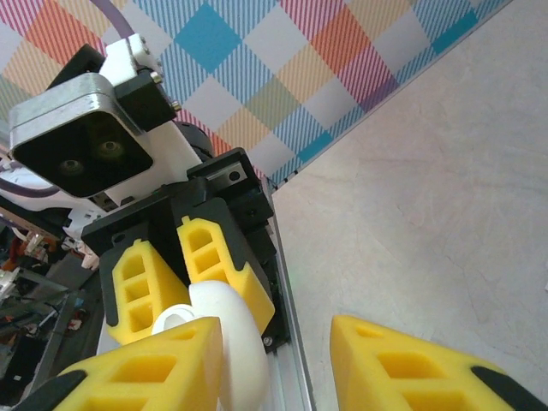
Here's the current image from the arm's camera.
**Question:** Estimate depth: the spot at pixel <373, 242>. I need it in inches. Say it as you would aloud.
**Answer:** nineteen inches

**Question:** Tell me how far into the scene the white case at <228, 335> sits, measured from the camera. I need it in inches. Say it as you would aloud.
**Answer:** four inches

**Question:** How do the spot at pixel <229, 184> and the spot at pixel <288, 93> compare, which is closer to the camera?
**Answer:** the spot at pixel <229, 184>

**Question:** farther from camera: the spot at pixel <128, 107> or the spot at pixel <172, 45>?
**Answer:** the spot at pixel <172, 45>

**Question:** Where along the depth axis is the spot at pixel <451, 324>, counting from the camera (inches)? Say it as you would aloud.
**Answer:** fourteen inches

